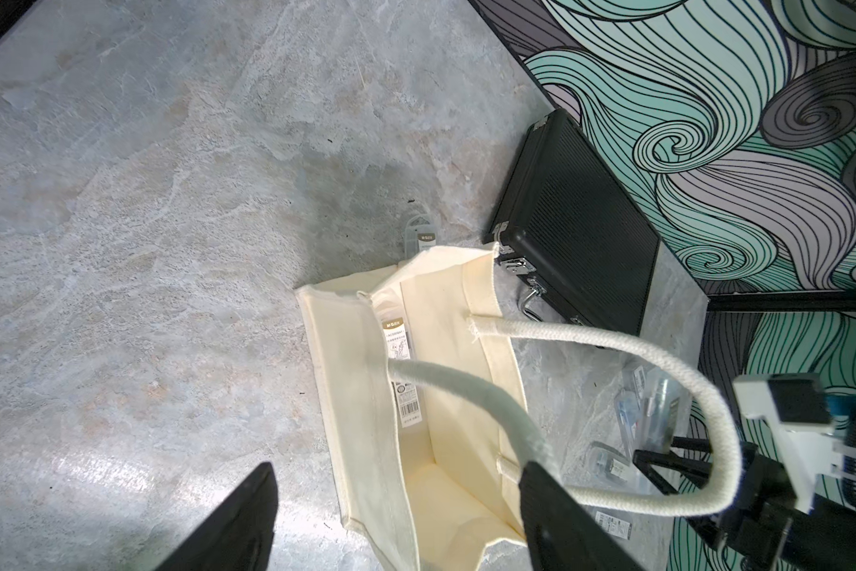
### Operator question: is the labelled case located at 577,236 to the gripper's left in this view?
no

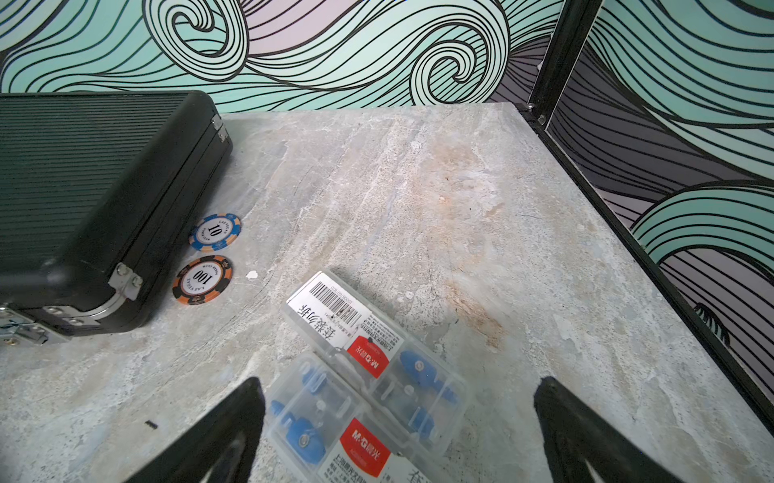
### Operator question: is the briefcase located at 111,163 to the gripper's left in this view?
yes

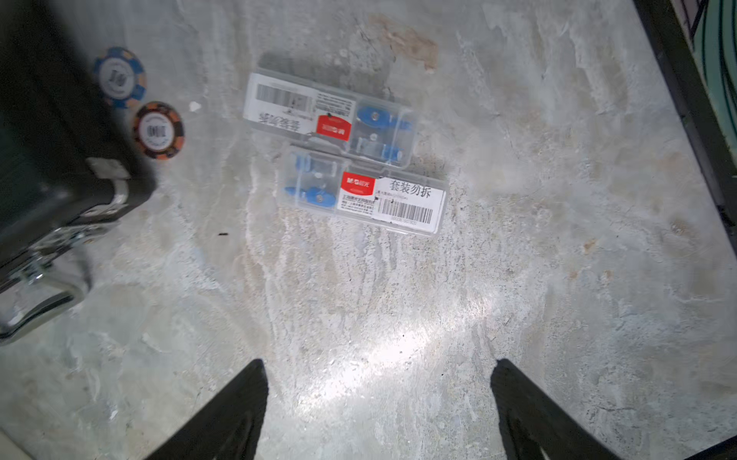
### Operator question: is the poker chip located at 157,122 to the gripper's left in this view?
yes

